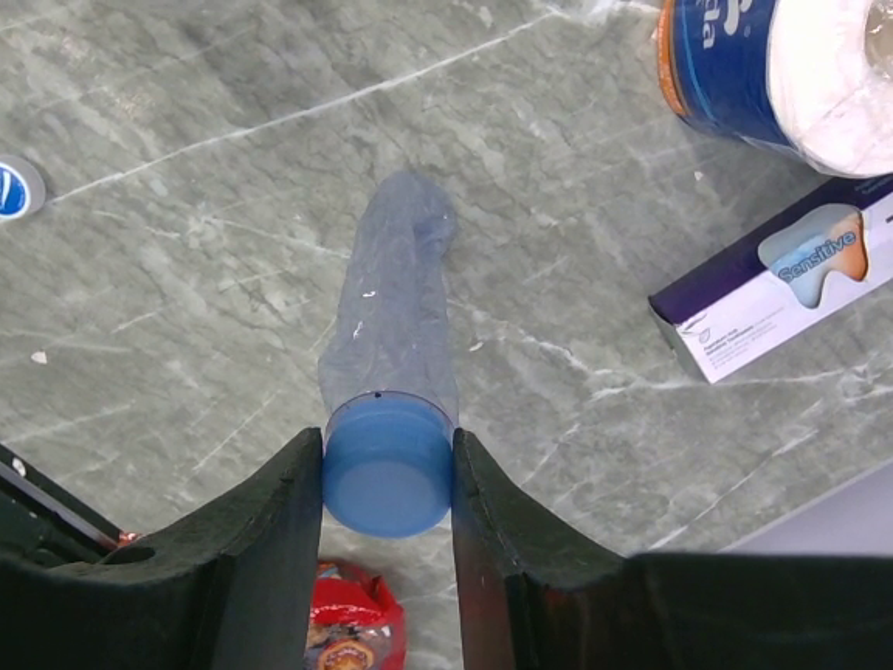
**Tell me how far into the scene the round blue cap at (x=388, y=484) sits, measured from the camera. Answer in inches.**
5.4

